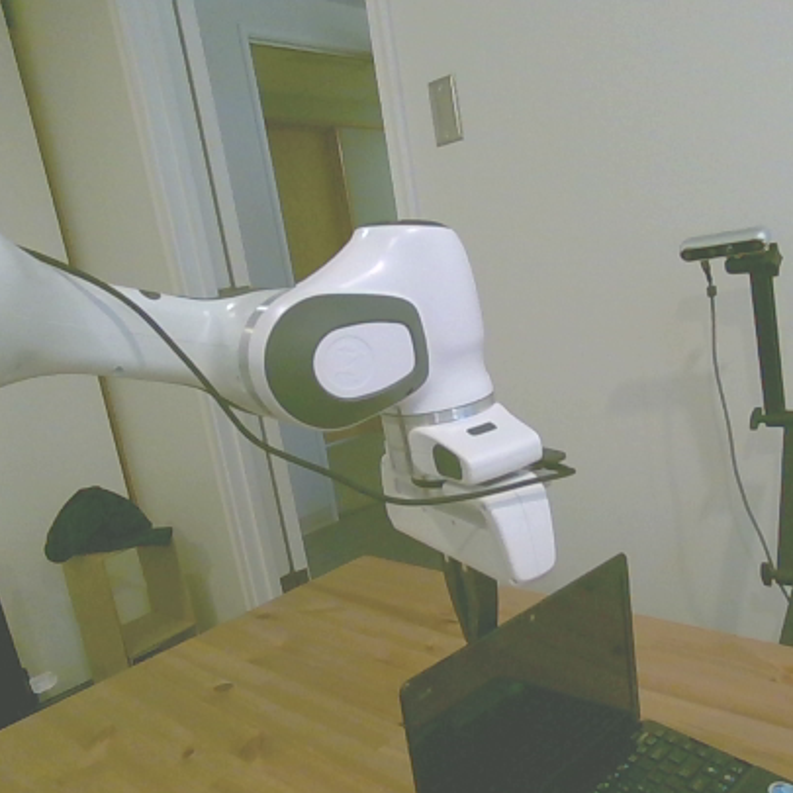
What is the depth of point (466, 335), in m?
0.543
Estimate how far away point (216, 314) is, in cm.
55.8
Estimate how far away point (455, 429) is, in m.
0.548
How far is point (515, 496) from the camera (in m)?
0.528
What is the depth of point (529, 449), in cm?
53.5
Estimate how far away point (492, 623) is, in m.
0.637
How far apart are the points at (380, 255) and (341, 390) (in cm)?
9.9
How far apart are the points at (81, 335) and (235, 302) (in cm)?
10.9
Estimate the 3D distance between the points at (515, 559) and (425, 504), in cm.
11.9
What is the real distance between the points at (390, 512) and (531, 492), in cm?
19.0
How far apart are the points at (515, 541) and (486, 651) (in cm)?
15.7
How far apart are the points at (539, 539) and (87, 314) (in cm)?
33.1
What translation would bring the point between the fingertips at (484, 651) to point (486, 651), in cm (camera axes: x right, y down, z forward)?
0.2, -0.2, -0.9
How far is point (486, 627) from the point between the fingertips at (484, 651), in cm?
3.0
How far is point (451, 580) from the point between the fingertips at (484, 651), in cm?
6.9
